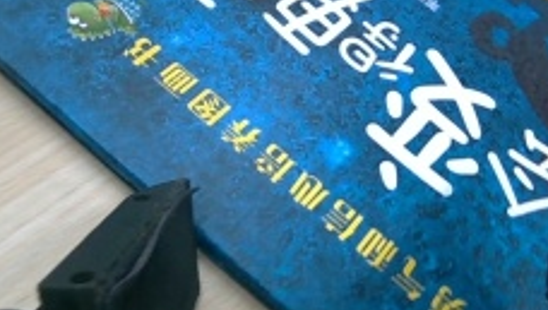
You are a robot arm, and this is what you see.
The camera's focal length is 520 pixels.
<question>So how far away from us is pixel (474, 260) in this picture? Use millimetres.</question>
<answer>102mm.</answer>
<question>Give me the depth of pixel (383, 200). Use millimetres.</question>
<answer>104mm.</answer>
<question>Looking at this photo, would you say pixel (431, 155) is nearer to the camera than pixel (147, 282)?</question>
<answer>No.</answer>
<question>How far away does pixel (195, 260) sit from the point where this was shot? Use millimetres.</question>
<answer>94mm.</answer>
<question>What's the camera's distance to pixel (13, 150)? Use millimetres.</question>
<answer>120mm.</answer>
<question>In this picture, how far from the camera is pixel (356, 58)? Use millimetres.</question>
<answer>125mm.</answer>
